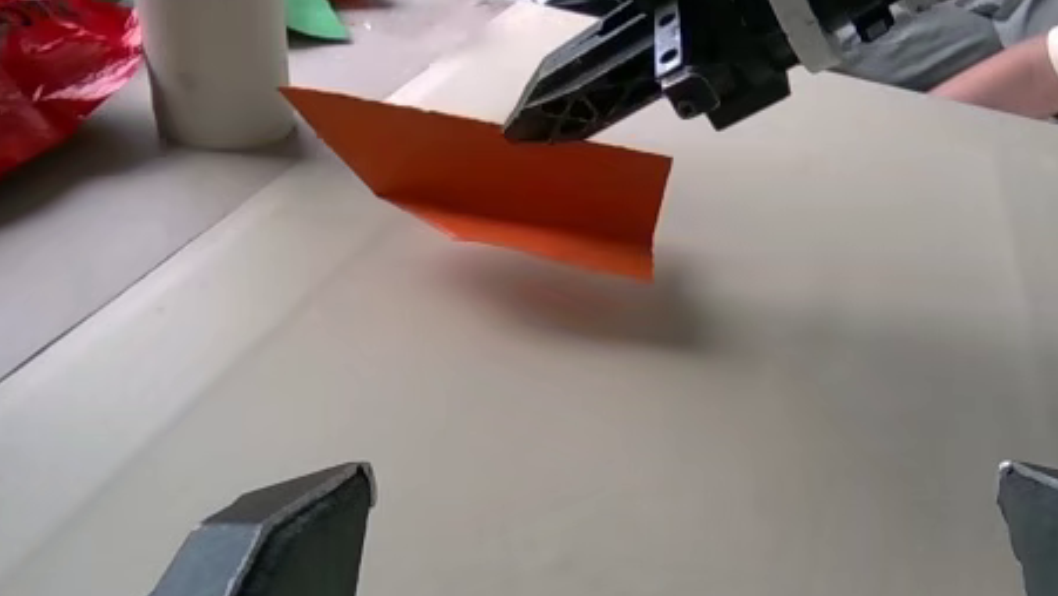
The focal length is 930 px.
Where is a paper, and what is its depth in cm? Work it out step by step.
Pixel: (578, 202)
Edges: (343, 159), (654, 218)
Apparent span = sqrt((654 - 343)^2 + (218 - 159)^2) = 317 px
Physical span ≈ 13.0 cm
Distance = focal length * physical span / apparent span = 930 * 13.0 / 317 = 38.1 cm
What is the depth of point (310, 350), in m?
0.33
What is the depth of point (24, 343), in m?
0.31
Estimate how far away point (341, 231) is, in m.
0.39
